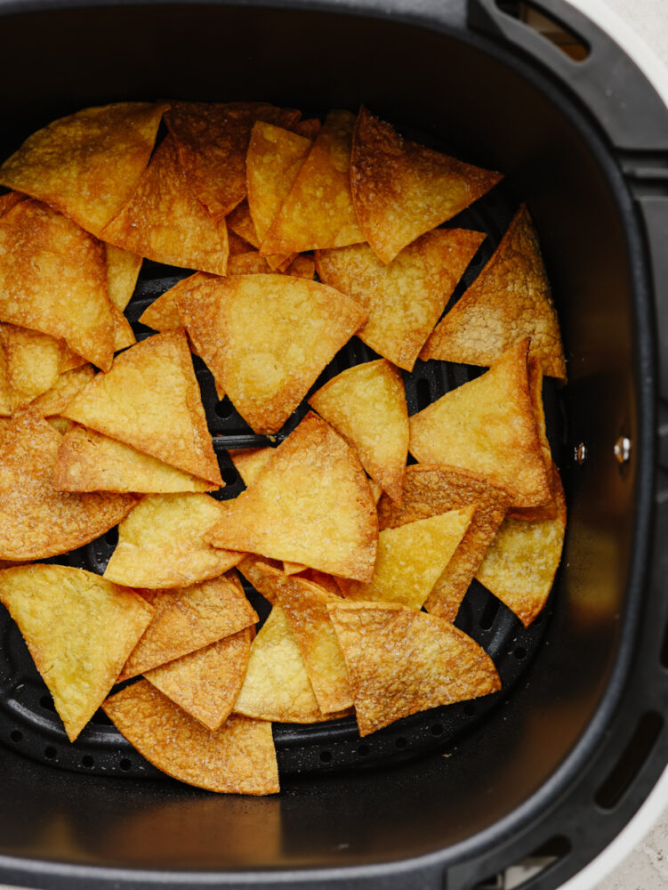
Q: Teleop here, how wide is the tortilla chip at [267, 339] so I can set the jaws? Use a full sentence.
A: The breadth of the tortilla chip at [267, 339] is about 6.5 centimeters.
Q: What depth does the camera see the tortilla chip at [267, 339] at? Use a full sentence.
A: The z-distance from the camera to the tortilla chip at [267, 339] is 48.1 centimeters.
